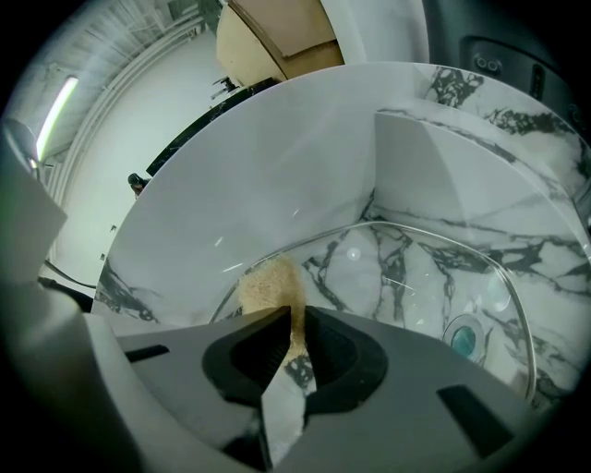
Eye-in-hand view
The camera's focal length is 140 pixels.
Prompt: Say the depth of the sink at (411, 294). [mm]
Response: About 117 mm

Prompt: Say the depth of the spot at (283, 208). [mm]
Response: About 107 mm

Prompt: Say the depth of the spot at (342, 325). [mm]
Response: About 72 mm

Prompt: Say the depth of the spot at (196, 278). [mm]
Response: About 105 mm

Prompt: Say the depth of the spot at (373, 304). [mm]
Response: About 128 mm

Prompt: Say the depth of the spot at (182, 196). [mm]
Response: About 64 mm

